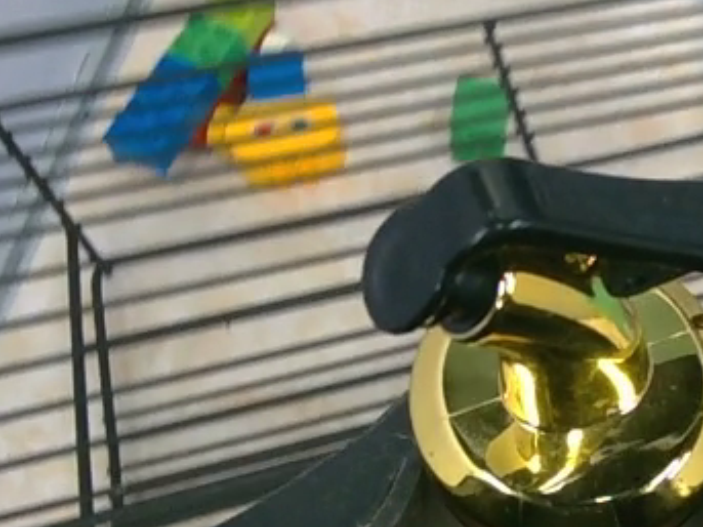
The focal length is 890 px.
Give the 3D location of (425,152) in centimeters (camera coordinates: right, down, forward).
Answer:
(4.5, -6.6, 53.7)

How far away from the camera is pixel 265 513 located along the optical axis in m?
0.089

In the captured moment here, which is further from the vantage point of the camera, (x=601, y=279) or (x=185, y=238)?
(x=185, y=238)

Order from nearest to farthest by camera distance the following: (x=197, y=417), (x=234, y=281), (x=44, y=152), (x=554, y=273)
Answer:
(x=554, y=273) → (x=197, y=417) → (x=234, y=281) → (x=44, y=152)

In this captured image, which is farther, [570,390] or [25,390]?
[25,390]

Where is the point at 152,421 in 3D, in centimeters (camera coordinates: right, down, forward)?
(-9.5, 7.9, 47.6)

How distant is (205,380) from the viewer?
0.484m

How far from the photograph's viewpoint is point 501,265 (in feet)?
0.266

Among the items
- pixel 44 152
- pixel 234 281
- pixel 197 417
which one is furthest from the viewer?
pixel 44 152

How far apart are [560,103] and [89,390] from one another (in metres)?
0.310

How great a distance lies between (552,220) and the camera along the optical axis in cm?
7.7

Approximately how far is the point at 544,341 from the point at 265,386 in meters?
0.399

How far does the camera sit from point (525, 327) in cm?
8.4

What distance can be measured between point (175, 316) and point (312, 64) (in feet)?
0.613

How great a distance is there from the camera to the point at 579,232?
7.7cm

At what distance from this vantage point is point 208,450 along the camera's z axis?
464 mm

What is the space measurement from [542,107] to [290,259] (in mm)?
178

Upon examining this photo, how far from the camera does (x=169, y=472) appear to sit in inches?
18.12

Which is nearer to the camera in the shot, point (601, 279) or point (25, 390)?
point (601, 279)

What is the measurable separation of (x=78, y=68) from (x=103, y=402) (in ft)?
0.889

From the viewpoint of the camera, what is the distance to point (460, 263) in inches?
3.10

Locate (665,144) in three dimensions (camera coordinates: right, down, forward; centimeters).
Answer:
(19.0, -7.4, 51.8)
